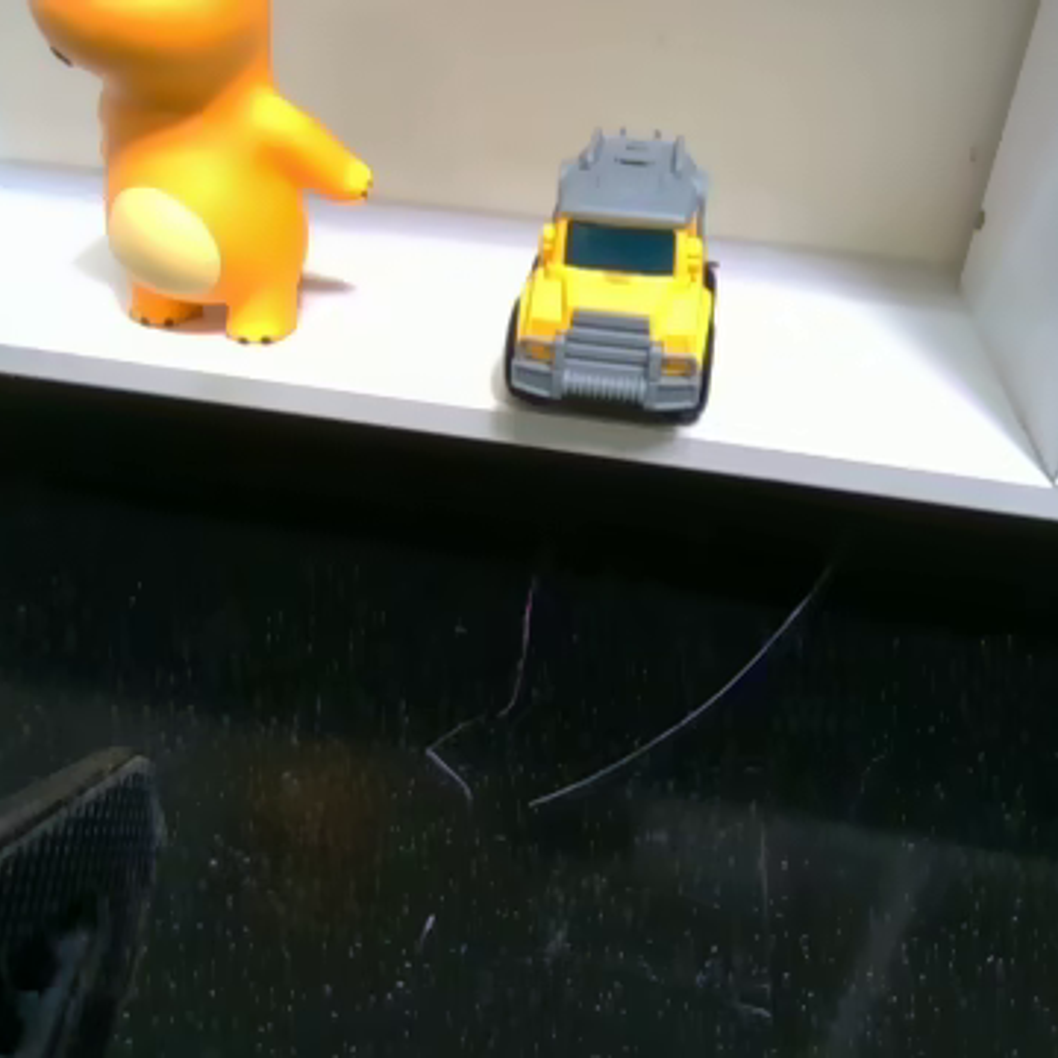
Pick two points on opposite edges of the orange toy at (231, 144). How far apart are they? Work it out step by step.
Real size ≈ 7.0 cm
Edge pixels: (106, 186), (309, 119)
Size in pixels = √((309 − 106)² + (186 − 119)²) = 214 px
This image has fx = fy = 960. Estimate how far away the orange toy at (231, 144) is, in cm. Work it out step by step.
Distance = focal length × real size ÷ size in pixels = 960 × 7.0 ÷ 214 = 31.4 cm
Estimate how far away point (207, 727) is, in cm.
31.0
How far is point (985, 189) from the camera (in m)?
0.414
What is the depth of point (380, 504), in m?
0.420
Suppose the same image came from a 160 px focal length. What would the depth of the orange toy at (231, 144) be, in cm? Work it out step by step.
Distance = focal length × real size ÷ size in pixels = 160 × 7.0 ÷ 214 = 5.2 cm
